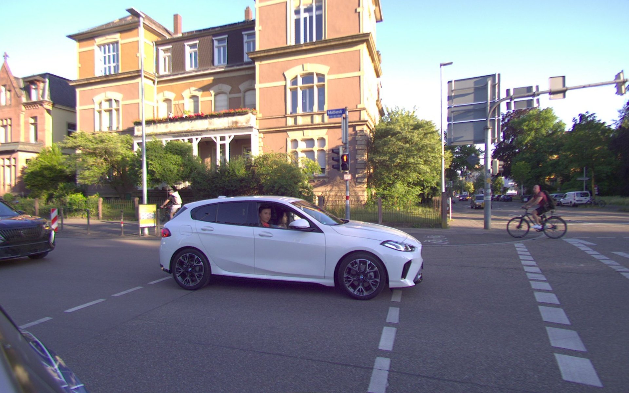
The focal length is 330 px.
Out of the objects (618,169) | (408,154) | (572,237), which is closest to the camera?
(572,237)

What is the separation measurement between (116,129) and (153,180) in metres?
10.7

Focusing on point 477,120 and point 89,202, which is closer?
point 477,120

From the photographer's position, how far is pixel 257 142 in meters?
22.1

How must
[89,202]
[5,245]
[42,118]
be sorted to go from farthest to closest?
[42,118] > [89,202] > [5,245]

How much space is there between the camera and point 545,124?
6528 cm

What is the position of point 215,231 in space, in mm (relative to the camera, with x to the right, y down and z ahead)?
(-1416, 528, 4936)

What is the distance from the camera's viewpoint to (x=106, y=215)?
20582 mm

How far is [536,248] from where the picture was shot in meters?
9.01

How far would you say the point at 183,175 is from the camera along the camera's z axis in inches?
789

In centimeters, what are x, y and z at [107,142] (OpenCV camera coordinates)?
(-1373, -350, 2223)

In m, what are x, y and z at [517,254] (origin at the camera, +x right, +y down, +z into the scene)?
(5.03, 1.40, 7.93)

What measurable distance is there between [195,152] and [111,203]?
25.5 ft

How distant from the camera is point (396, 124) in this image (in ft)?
59.5

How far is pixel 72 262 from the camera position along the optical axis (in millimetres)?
7496

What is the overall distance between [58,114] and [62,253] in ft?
101

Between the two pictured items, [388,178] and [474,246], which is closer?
[474,246]

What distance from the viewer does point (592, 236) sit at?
1104 centimetres

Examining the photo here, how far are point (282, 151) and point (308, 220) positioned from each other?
56.4 ft

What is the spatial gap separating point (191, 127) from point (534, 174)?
67380 mm

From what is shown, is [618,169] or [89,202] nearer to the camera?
[89,202]

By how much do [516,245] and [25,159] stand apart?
37.3 meters

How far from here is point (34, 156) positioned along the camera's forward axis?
29.9 m
